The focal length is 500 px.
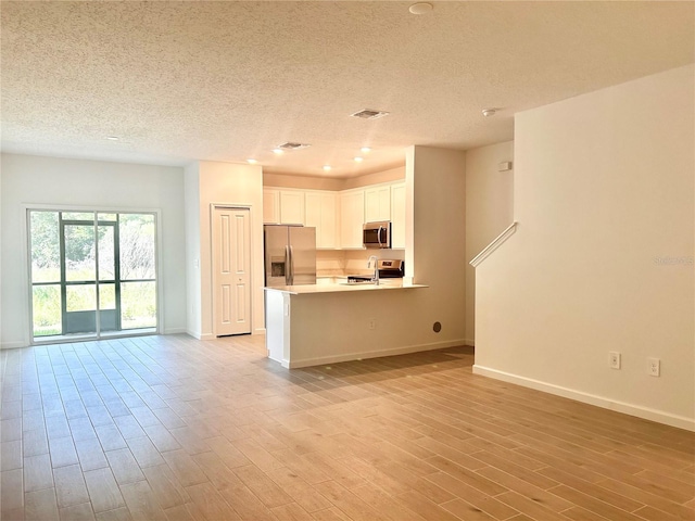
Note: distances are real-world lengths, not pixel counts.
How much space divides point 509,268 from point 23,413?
14.6 feet

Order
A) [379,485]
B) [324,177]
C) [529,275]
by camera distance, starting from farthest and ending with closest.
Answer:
[324,177], [529,275], [379,485]

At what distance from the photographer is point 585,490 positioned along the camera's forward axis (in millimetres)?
2699

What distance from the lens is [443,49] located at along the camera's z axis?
3264mm

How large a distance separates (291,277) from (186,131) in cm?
316

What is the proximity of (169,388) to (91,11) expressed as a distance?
3328 millimetres

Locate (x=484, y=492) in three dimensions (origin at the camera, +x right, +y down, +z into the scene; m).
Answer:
(0.73, 1.24, 2.69)

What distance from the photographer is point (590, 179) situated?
424cm

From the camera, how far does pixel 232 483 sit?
9.23ft

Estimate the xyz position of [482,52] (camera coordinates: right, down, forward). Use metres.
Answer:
(0.89, -1.37, 3.33)

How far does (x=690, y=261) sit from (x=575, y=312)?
3.27 feet

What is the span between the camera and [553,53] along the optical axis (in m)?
3.35

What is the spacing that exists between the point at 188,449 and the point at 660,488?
279 centimetres

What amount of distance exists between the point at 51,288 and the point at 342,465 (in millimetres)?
5870

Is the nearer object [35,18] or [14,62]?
[35,18]

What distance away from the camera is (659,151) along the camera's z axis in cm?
376

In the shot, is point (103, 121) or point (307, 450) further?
point (103, 121)

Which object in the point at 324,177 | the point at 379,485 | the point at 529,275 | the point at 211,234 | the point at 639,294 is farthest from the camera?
the point at 324,177

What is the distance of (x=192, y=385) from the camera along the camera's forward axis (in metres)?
4.90

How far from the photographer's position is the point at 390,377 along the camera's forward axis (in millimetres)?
5184

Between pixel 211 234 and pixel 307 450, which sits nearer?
pixel 307 450

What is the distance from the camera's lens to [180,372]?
543cm

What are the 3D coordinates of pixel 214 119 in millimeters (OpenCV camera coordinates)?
(-1323, -1398, 5020)
